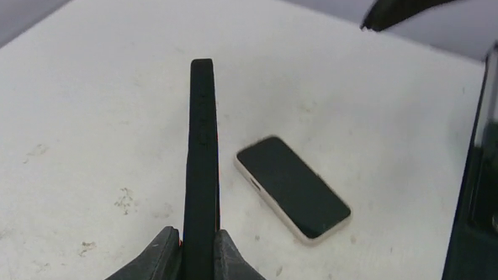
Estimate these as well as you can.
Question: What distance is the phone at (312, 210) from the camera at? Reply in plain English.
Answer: The phone at (312, 210) appears at a camera distance of 41.7 cm.

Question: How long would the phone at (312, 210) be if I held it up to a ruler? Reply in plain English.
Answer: Along its longest axis, the phone at (312, 210) measures 14.8 cm.

